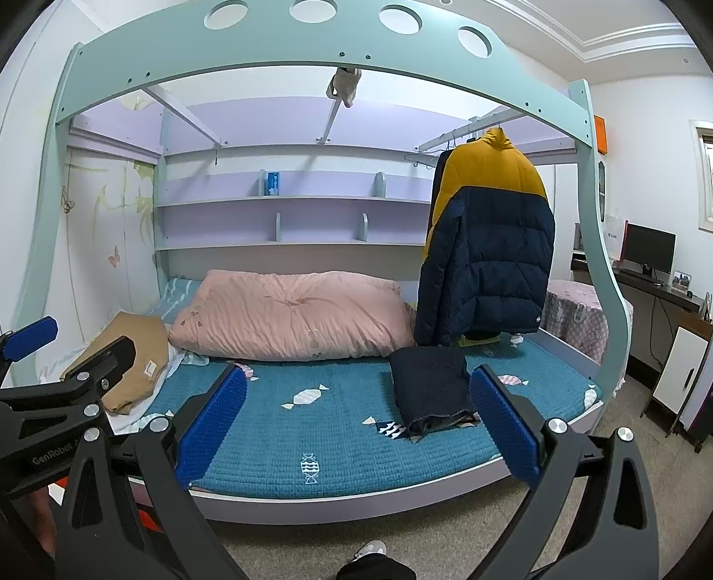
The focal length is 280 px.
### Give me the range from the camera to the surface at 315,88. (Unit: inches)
The camera is 47.7 in from the surface at 315,88.

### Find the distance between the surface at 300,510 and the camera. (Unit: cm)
48.5 cm from the camera.

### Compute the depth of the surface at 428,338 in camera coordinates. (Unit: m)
It's 0.936 m away.

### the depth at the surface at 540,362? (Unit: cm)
95.7 cm from the camera.

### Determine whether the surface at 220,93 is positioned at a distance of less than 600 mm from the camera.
no

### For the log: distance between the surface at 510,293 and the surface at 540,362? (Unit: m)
Approximately 0.367 m.

